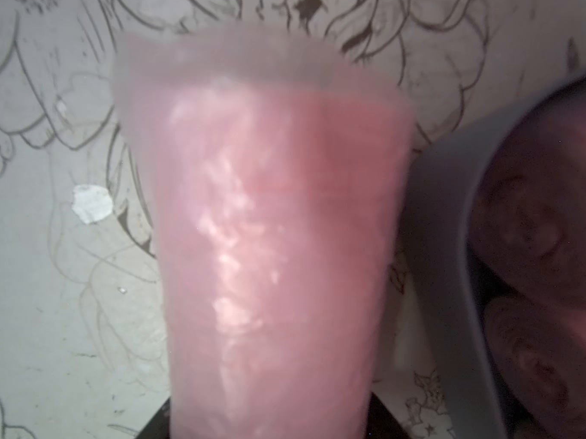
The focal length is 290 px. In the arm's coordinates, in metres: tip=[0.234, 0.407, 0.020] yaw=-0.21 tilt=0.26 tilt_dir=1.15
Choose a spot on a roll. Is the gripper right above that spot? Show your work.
Roll: pixel (581, 225)
Where the gripper would land: (273, 387)
Gap right in the image ≈ 0.053 m
Gap up in the image ≈ 0.062 m
Image right, in the arm's axes = (cos(yaw), sin(yaw)) = (cos(-0.21), sin(-0.21)) = (0.978, -0.208)
Image up, in the arm's axes = (-sin(yaw), cos(yaw)) = (0.208, 0.978)
Move = gap right × image right + gap up × image up = 0.053 × (0.978, -0.208) + 0.062 × (0.208, 0.978) = (0.065, 0.050) m
New position = tip + move = (0.234, 0.407) + (0.065, 0.050) = (0.299, 0.457) m
Length of the move = √(0.065² + 0.050²) = 0.082 m
Lined up (within 0.02 m)? 0.082 ≥ 0.02, so no
